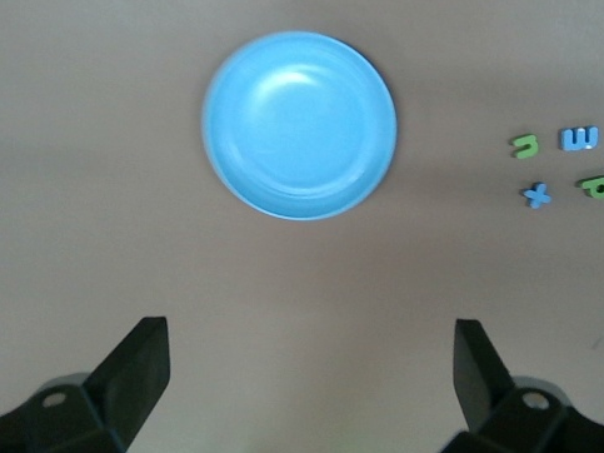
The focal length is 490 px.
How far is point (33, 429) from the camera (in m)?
0.097
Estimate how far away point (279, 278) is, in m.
0.579
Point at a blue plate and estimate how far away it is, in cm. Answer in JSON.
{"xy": [300, 114], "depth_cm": 52.4}
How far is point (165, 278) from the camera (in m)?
0.581
